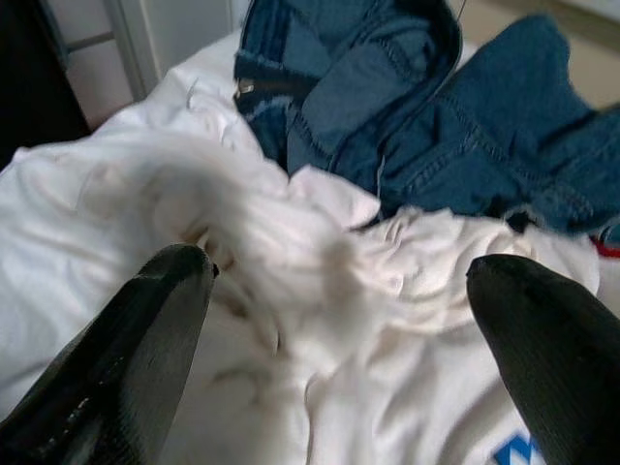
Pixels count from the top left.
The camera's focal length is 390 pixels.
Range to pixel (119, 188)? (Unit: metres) 0.177
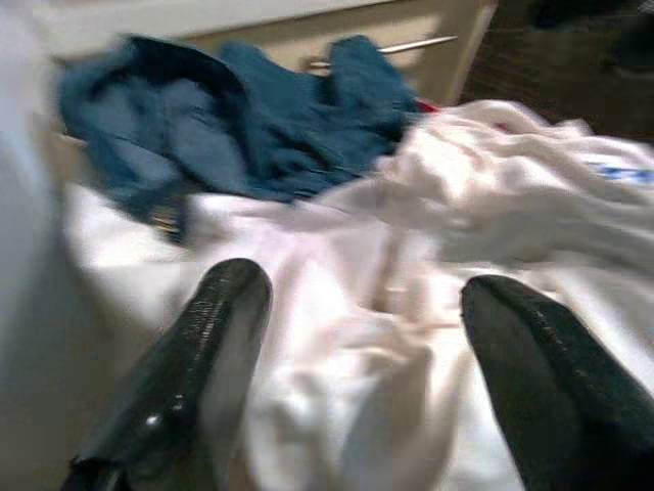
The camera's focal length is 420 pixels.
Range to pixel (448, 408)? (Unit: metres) 0.113
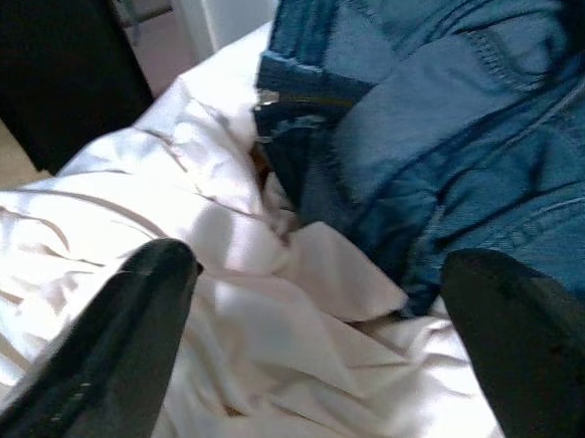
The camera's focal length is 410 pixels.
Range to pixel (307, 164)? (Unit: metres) 0.213
